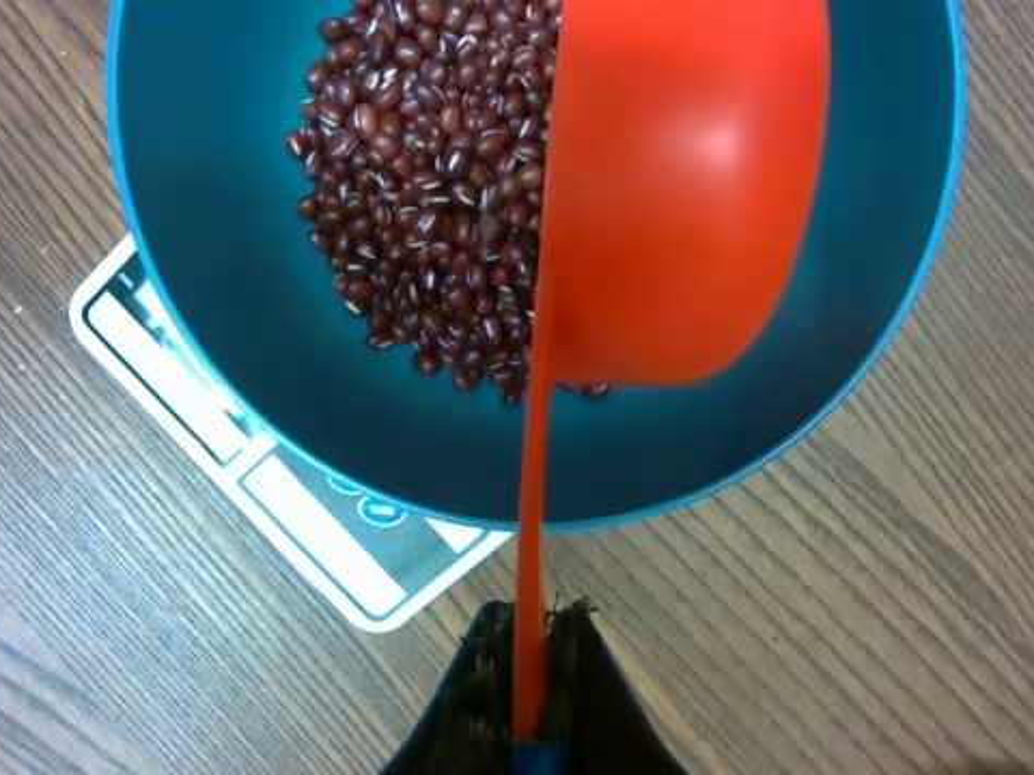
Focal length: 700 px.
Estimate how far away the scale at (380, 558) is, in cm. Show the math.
Real size ≈ 15.2 cm
Opposite edges: (74, 299), (444, 588)
Apparent size = sqrt((444 - 74)^2 + (588 - 299)^2) = 469 px
Distance = focal length * real size / apparent size = 700 * 15.2 / 469 = 22.7 cm
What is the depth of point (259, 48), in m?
0.17
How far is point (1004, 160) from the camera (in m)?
0.24
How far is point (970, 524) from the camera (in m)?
0.25
